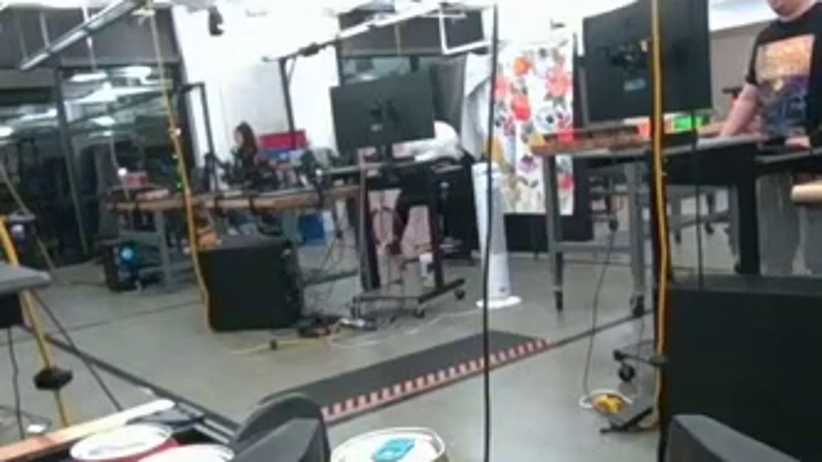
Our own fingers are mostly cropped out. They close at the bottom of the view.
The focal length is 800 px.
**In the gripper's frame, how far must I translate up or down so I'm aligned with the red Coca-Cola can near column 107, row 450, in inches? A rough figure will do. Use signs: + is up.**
-7

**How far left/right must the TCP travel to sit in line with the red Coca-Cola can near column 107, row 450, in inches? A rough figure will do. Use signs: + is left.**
7

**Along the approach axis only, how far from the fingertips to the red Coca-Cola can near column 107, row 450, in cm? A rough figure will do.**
28

